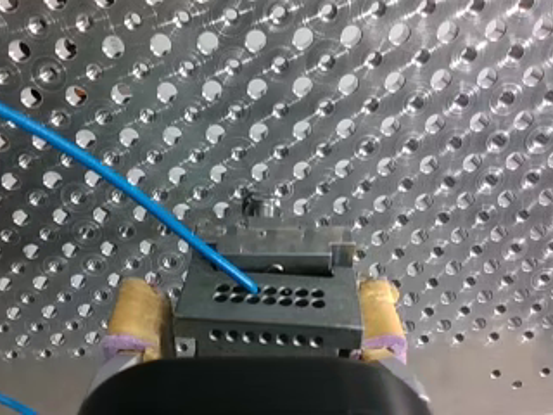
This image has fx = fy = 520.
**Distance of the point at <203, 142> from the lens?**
About 24.5 cm from the camera.

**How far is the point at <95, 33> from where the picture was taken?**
It's roughly 21.9 cm from the lens.

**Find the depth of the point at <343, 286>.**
13.7 cm.

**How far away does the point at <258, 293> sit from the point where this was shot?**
Close to 13.5 cm.

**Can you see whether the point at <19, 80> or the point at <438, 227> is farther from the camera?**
My answer is the point at <438, 227>.

